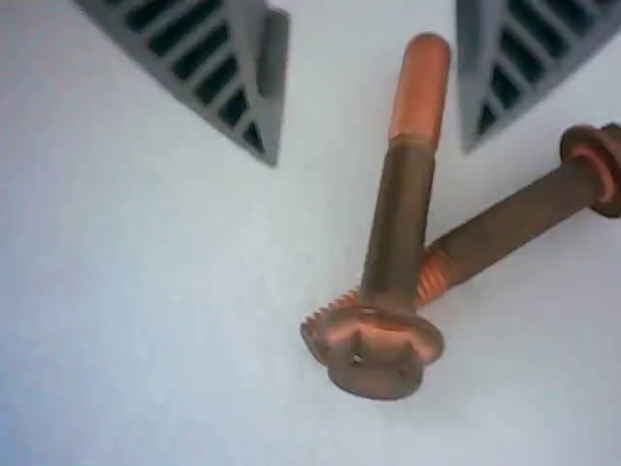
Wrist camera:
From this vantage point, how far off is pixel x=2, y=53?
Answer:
approximately 21.4 cm
